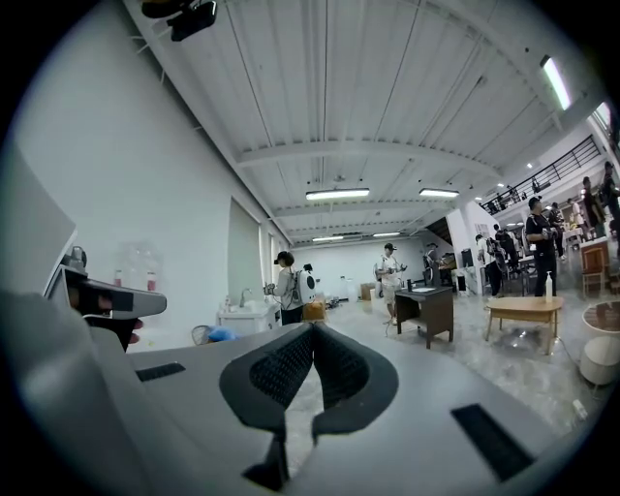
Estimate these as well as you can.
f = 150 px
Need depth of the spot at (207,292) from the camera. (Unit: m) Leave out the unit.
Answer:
1.324
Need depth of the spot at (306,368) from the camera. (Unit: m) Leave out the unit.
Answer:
0.094
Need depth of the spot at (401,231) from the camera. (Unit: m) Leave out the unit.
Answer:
5.050
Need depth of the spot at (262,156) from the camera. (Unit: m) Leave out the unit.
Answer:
1.743
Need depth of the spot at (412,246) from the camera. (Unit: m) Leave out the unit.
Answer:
5.328
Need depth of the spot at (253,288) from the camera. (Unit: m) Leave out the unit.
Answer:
2.708
